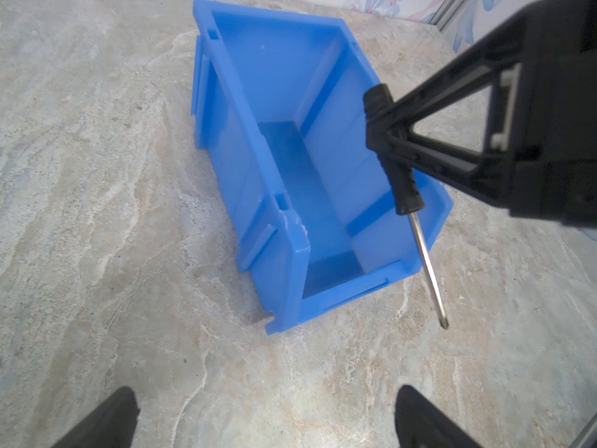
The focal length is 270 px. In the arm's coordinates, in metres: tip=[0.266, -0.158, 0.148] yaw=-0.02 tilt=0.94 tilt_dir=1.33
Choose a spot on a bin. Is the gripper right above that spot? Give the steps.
Bin: pixel (284, 77)
Spot straight below the gripper: (214, 391)
Error right in the image ≈ 0.045 m
Error up in the image ≈ 0.287 m
Image right, in the arm's axes = (cos(yaw), sin(yaw)) = (cos(-0.02), sin(-0.02)) = (1.000, -0.020)
Image up, in the arm's axes = (-sin(yaw), cos(yaw)) = (0.020, 1.000)
Move = error right × image right + error up × image up = 0.045 × (1.000, -0.020) + 0.287 × (0.020, 1.000) = (0.051, 0.286) m
Goal = tip + move = (0.266, -0.158) + (0.051, 0.286) = (0.317, 0.128) m
Length of the move = √(0.051² + 0.286²) = 0.291 m
Lined up (within 0.02 m)? 0.291 ≥ 0.02, so no
